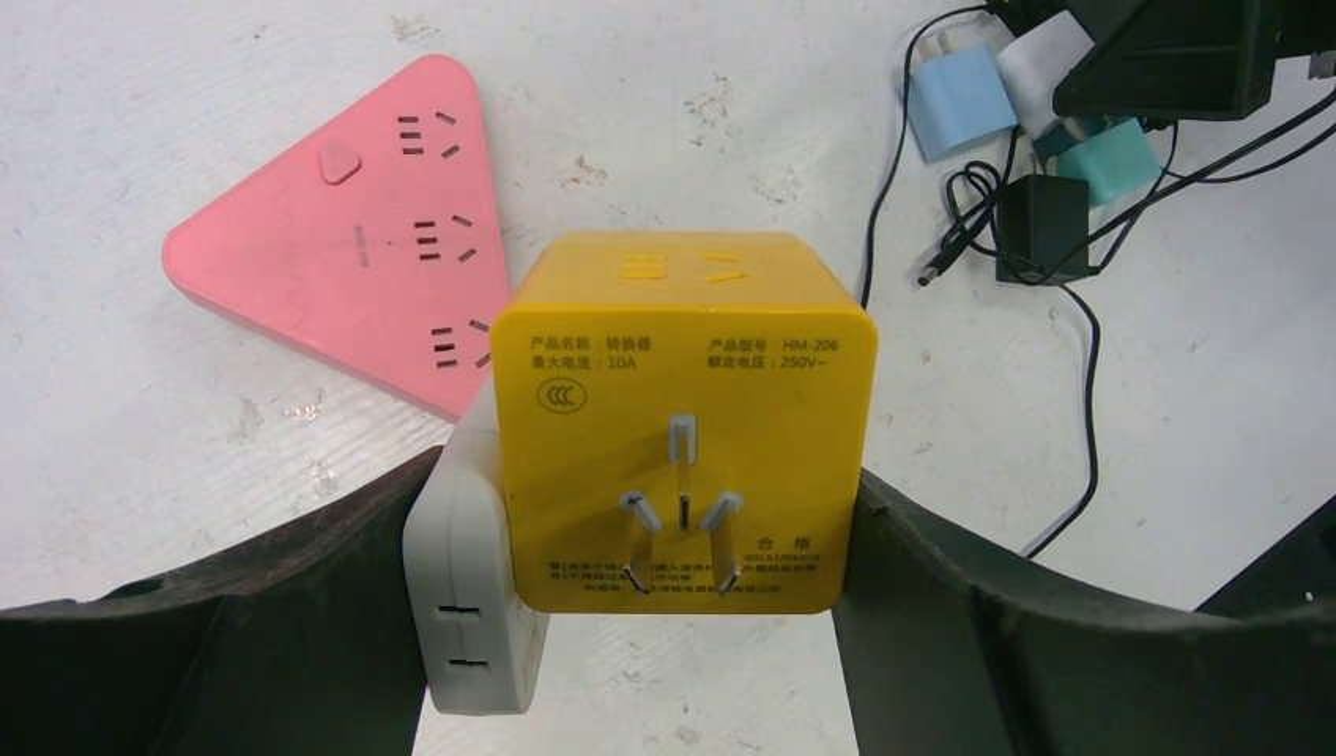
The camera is thirty centimetres above the work surface.
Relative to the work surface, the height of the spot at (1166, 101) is nine centimetres.
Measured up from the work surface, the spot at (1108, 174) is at three centimetres.
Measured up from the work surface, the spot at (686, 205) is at zero centimetres.
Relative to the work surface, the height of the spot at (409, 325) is four centimetres.
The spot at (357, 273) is four centimetres above the work surface.
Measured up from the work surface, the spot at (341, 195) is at four centimetres.
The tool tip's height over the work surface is sixteen centimetres.
